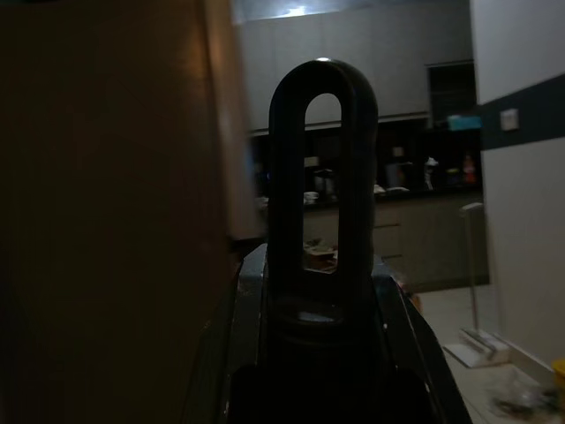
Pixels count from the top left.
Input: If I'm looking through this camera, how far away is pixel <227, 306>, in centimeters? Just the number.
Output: 7.3
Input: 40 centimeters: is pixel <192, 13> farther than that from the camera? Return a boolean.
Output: true
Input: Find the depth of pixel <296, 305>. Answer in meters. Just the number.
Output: 0.077
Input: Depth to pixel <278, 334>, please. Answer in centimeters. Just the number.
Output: 7.4
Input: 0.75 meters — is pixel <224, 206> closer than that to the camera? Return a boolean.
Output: true
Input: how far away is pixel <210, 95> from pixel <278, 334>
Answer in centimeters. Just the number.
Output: 56.0
